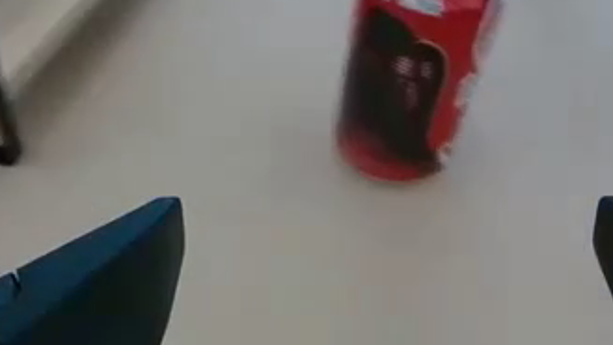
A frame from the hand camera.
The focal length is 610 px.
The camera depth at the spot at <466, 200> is 32.5 cm.
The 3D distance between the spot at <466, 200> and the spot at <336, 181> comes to 7.1 cm.
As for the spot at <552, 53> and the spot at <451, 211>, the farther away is the spot at <552, 53>.
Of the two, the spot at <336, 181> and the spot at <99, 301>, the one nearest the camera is the spot at <99, 301>.
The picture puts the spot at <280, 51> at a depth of 40.3 cm.
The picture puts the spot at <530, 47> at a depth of 44.0 cm.
